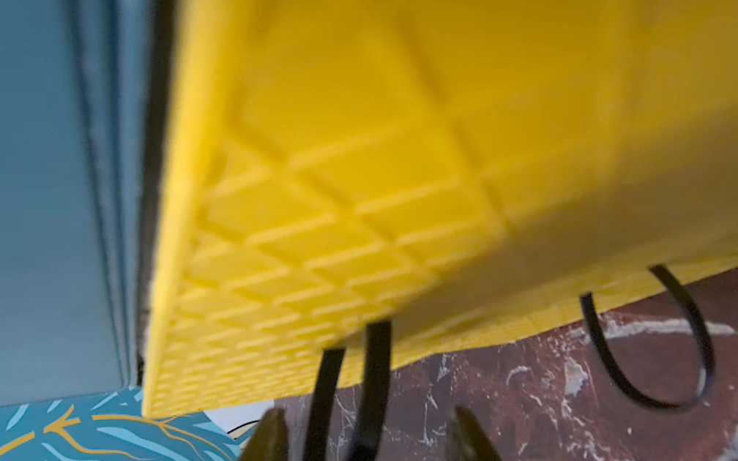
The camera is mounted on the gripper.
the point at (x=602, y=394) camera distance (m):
0.187
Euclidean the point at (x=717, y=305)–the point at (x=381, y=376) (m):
0.111
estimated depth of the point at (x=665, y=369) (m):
0.164
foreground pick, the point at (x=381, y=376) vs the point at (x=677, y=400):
point at (x=381, y=376)
